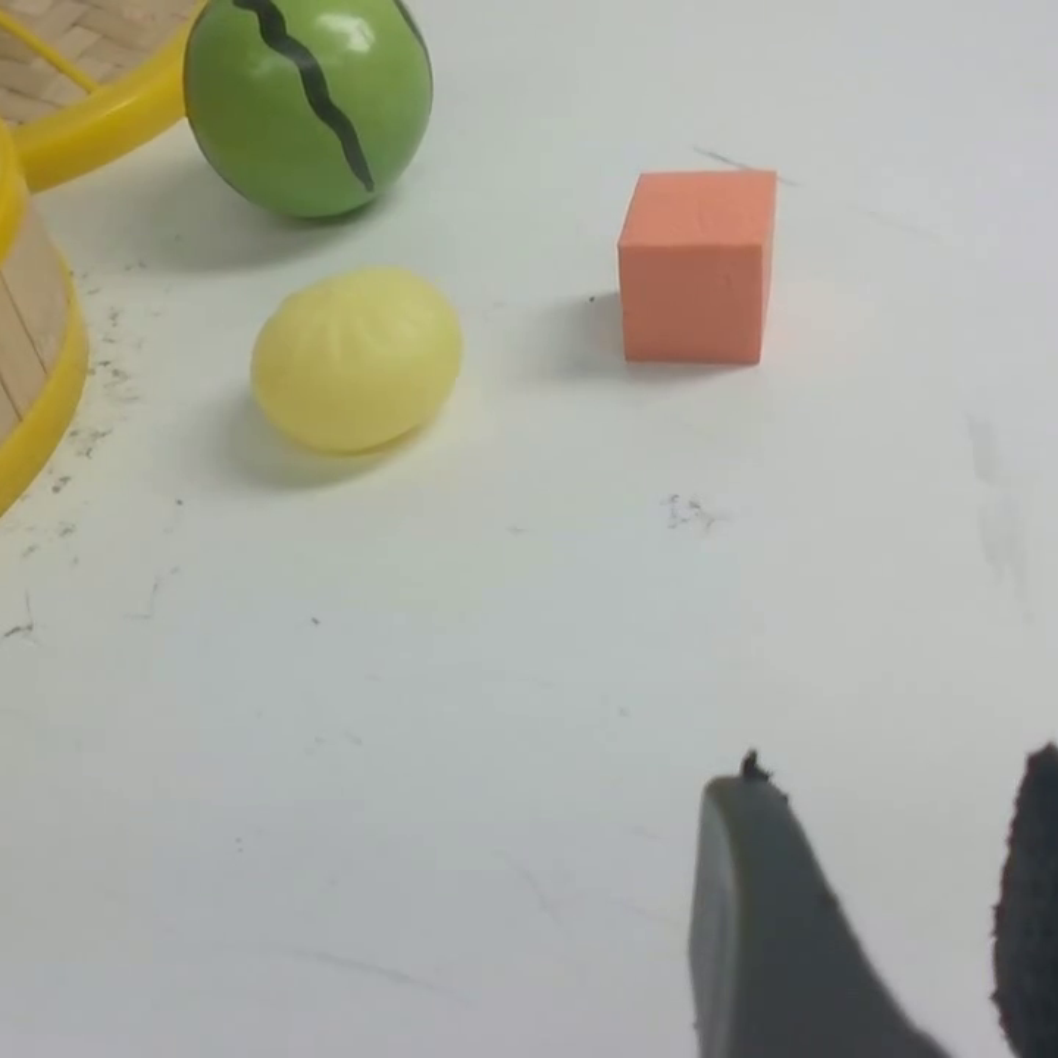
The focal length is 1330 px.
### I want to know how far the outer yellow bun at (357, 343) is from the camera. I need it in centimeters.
31.0 centimeters

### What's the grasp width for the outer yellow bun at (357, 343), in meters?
0.052 meters

